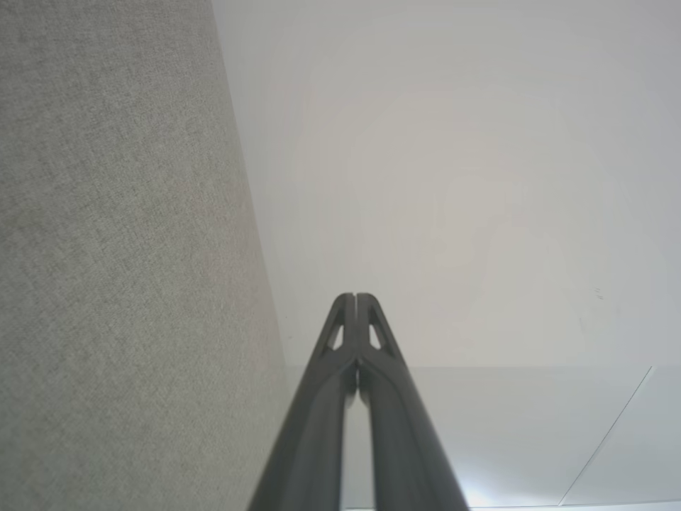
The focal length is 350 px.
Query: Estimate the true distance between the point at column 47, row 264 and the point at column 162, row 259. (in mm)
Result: 73 mm
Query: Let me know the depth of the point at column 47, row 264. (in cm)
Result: 14.8 cm
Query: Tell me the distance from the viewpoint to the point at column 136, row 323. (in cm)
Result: 19.7 cm
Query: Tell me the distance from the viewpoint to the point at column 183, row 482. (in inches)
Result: 9.3 in
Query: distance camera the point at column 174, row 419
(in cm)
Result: 23.0 cm
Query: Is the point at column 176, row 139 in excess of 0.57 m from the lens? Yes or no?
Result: No
